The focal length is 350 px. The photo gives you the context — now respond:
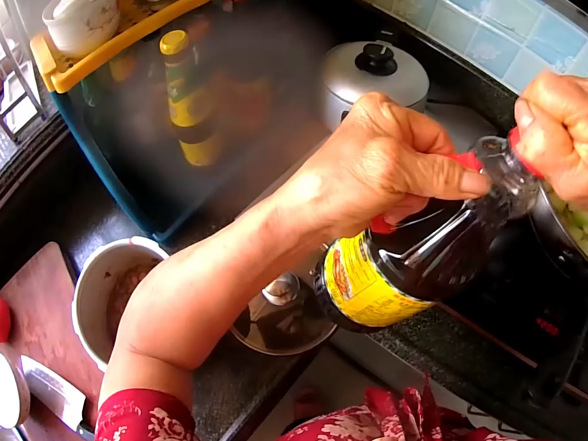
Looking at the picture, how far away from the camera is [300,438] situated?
207 millimetres

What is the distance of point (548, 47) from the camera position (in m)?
0.460

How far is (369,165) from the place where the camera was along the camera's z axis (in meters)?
0.164

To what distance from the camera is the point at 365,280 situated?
0.832ft

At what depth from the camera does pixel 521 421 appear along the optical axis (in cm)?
40.8

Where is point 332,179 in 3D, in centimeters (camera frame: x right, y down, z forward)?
(1.9, -2.1, 17.3)

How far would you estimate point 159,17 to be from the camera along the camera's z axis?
0.357 metres

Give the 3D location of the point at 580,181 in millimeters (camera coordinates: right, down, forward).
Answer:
(129, -17, 120)

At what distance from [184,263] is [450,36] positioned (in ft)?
2.248

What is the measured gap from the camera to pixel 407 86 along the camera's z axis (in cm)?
54.4

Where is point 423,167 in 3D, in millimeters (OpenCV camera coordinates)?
(64, -26, 164)

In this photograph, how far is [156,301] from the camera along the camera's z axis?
0.236 m

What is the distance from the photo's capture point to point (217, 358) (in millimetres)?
489
